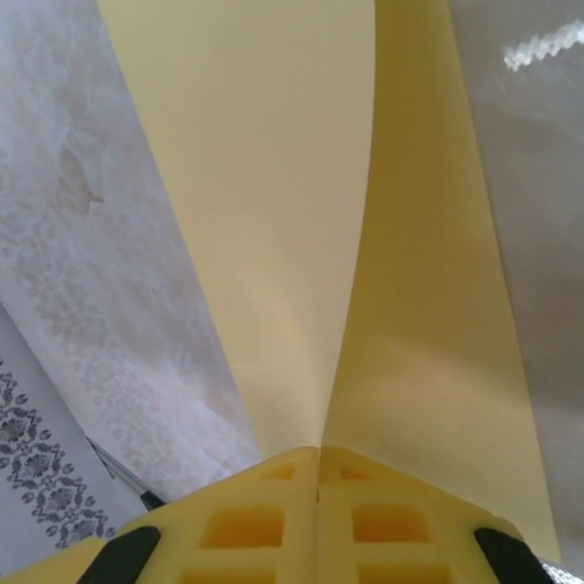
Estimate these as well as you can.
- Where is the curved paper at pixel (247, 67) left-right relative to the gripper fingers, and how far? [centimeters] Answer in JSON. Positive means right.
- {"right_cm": -1.5}
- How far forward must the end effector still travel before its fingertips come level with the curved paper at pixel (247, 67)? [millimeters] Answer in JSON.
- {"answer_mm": 45}
